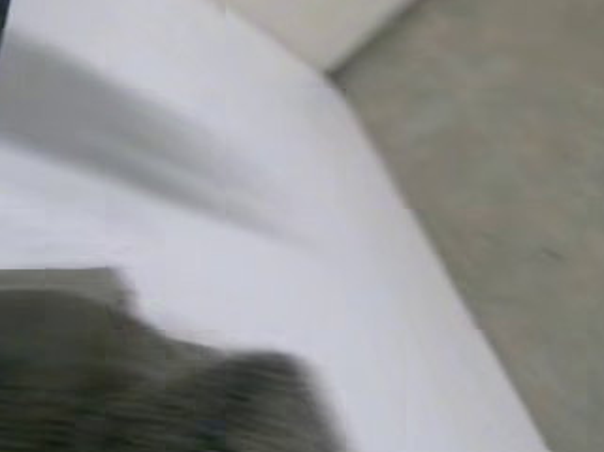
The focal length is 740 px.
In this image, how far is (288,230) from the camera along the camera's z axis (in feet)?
1.72

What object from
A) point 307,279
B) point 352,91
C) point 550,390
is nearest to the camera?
point 307,279

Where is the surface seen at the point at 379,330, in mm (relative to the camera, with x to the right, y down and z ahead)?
(56, 75, 541)

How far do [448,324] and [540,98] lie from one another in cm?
26.3

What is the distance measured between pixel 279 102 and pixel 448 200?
0.22 m

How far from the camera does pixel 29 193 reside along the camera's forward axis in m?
0.33

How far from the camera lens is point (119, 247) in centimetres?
35.8

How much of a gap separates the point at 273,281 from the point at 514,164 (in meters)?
0.39

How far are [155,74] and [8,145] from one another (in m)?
0.19

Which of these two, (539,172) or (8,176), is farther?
(539,172)

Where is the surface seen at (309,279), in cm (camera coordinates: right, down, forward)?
(0.6, 3.5, 50.2)

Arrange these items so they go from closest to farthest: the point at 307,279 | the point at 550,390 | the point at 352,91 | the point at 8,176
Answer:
the point at 8,176 < the point at 307,279 < the point at 550,390 < the point at 352,91

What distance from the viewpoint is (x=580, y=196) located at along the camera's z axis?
27.58 inches

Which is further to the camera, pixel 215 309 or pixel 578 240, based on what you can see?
pixel 578 240

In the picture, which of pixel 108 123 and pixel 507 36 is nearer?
pixel 108 123

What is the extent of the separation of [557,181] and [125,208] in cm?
47.8

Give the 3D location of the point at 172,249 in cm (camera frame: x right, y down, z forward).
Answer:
(-6.7, 1.2, 39.4)

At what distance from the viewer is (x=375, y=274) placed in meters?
0.61

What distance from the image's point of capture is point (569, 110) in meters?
0.73

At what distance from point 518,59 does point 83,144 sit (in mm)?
536

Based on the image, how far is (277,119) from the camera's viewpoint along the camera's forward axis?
2.166 ft

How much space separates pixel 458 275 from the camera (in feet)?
2.49

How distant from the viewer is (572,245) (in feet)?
2.27
